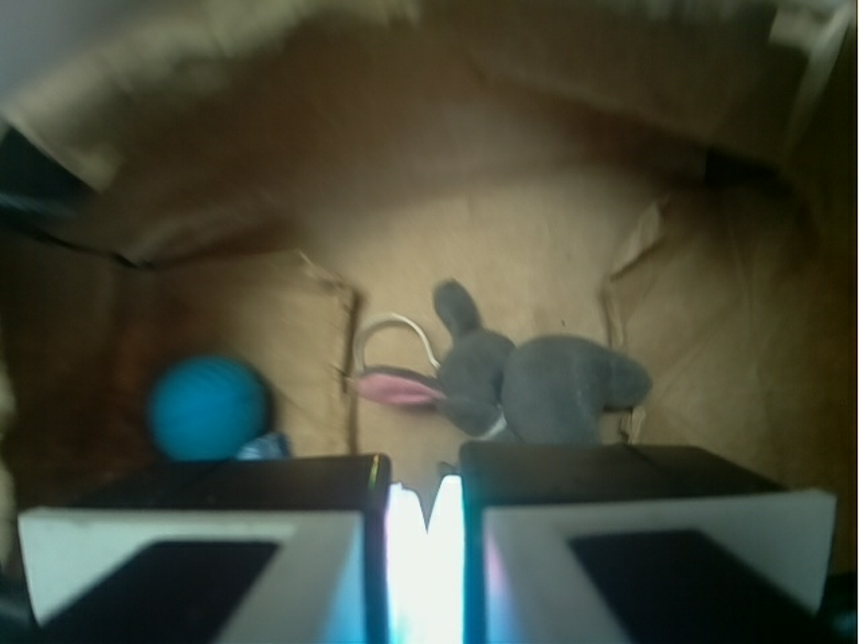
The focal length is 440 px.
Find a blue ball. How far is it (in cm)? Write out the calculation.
Pixel: (210, 401)
Opposite edges: (149, 407), (267, 407)
Size in pixels = 267 - 149 = 118 px
True size ~ 4.0 cm
Distance = focal length * true size / size in pixels = 440 * 4.0 / 118 = 14.9 cm
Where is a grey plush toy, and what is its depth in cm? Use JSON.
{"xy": [473, 383], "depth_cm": 15.0}
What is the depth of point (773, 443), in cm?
14.8
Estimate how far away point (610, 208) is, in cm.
16.5
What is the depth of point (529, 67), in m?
0.121
